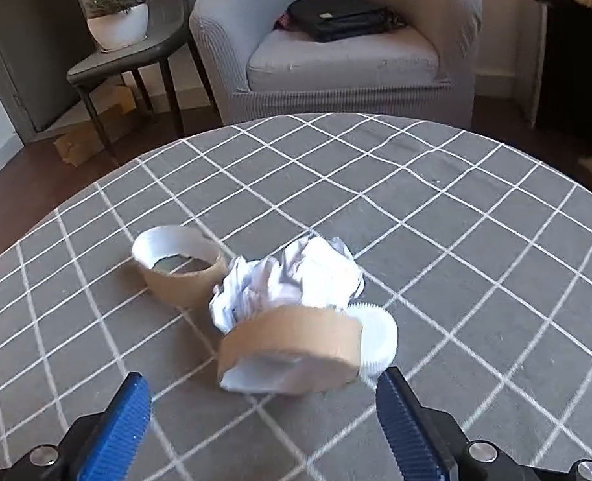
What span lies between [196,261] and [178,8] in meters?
1.38

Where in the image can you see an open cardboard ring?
(177,268)

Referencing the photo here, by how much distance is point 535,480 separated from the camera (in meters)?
0.06

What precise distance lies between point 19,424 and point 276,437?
5.31 inches

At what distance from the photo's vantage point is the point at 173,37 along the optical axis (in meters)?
1.13

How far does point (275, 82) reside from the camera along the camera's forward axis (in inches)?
36.54

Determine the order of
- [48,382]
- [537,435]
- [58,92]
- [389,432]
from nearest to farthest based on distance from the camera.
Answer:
[389,432] < [537,435] < [48,382] < [58,92]

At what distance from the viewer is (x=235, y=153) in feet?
0.97

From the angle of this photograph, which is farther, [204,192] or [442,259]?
[204,192]

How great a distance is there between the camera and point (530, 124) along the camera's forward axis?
4.093 feet

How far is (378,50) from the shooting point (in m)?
0.89

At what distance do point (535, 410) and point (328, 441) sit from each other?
0.09 m

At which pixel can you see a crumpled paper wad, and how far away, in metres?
[296,280], 0.146 metres

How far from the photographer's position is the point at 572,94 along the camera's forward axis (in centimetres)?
108.1

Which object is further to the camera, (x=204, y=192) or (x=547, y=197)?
(x=204, y=192)

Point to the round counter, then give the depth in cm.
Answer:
(491, 234), 20.2 cm

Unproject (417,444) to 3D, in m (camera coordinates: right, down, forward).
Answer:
(0.029, 0.046, 0.080)

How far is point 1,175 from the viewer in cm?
172.4

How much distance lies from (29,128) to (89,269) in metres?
2.35

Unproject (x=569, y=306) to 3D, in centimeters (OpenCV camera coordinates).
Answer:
(13.5, 2.9, 16.0)
